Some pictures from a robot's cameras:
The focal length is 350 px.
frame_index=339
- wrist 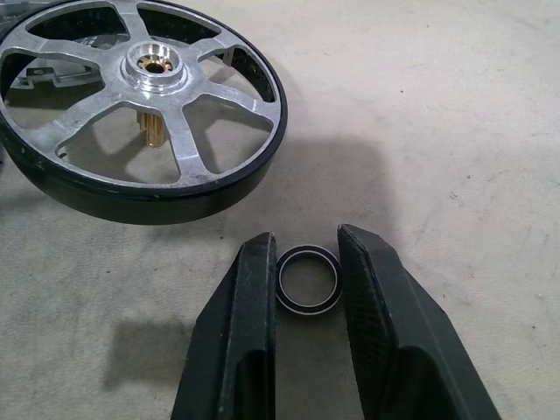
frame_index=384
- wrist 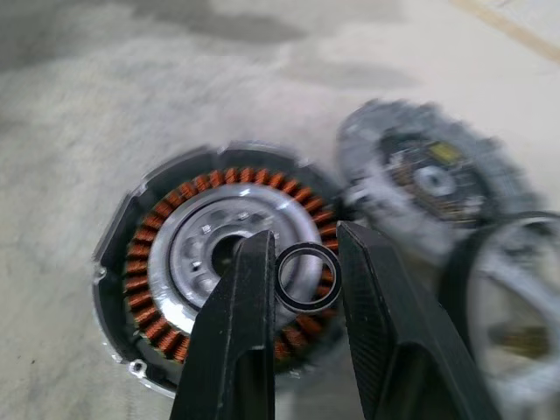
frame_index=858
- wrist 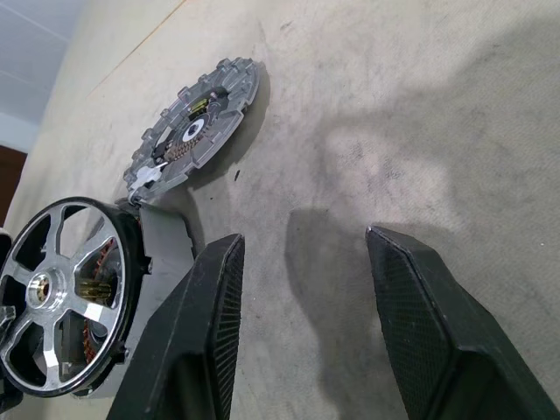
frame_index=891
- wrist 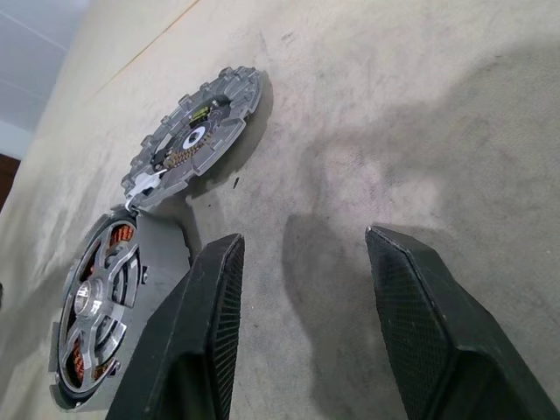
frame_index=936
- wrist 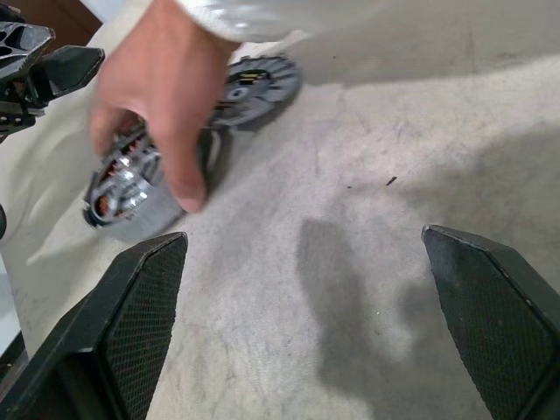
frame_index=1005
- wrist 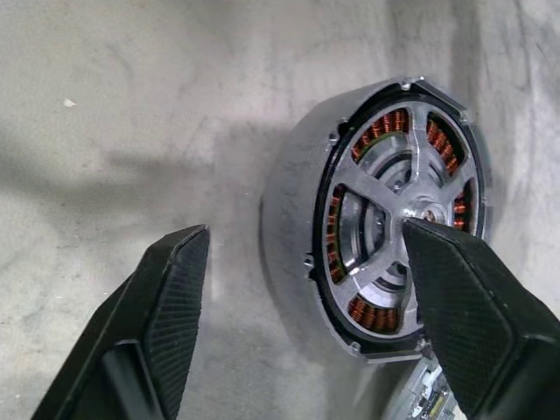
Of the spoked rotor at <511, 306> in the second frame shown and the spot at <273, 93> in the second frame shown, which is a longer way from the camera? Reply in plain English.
Of the spoked rotor at <511, 306> in the second frame shown and the spot at <273, 93> in the second frame shown, the camera is farther from the spot at <273, 93> in the second frame shown.
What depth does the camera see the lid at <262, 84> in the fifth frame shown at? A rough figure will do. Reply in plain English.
The distance from the camera to the lid at <262, 84> in the fifth frame shown is 22 cm.
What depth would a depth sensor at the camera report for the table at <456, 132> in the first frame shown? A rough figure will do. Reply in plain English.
The range from the camera to the table at <456, 132> in the first frame shown is 14 cm.
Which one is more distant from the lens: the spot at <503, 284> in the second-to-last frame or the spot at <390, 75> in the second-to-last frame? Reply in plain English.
Of the two, the spot at <503, 284> in the second-to-last frame and the spot at <390, 75> in the second-to-last frame, the farther is the spot at <390, 75> in the second-to-last frame.
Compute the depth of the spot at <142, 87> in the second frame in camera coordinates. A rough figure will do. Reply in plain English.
Looking through the camera, the spot at <142, 87> in the second frame is about 20 cm away.
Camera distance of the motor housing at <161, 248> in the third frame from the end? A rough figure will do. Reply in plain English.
The camera is separated from the motor housing at <161, 248> in the third frame from the end by 16 cm.
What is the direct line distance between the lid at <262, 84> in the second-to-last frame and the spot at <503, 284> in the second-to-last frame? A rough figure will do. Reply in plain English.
The 3D distance between the lid at <262, 84> in the second-to-last frame and the spot at <503, 284> in the second-to-last frame comes to 18 cm.
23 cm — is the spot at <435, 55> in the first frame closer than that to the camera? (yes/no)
Yes
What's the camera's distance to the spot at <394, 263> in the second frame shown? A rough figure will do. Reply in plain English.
The distance between the lens and the spot at <394, 263> in the second frame shown is 7 cm.
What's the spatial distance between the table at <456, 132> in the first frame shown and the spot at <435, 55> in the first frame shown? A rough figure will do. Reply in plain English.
Measured point to point, the table at <456, 132> in the first frame shown and the spot at <435, 55> in the first frame shown are 5 cm apart.
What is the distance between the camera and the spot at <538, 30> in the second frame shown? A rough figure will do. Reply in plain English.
The camera sees the spot at <538, 30> in the second frame shown at a depth of 22 cm.
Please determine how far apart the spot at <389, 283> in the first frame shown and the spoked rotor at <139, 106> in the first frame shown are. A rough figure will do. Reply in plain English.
The Euclidean distance from the spot at <389, 283> in the first frame shown to the spoked rotor at <139, 106> in the first frame shown measures 8 cm.
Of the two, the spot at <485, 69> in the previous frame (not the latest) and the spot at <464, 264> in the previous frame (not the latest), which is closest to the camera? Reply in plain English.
Of the spot at <485, 69> in the previous frame (not the latest) and the spot at <464, 264> in the previous frame (not the latest), the camera is closer to the spot at <464, 264> in the previous frame (not the latest).
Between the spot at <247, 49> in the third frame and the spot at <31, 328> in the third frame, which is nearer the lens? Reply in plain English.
From the camera's viewpoint, the closer of the spot at <31, 328> in the third frame and the spot at <247, 49> in the third frame is the spot at <31, 328> in the third frame.
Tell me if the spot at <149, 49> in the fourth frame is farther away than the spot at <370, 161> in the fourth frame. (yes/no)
Yes
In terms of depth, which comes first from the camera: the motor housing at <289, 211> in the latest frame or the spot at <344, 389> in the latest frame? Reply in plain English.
Weighing the motor housing at <289, 211> in the latest frame against the spot at <344, 389> in the latest frame for camera distance, the nearer is the motor housing at <289, 211> in the latest frame.
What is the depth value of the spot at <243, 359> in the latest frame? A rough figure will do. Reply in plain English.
The camera is separated from the spot at <243, 359> in the latest frame by 12 cm.
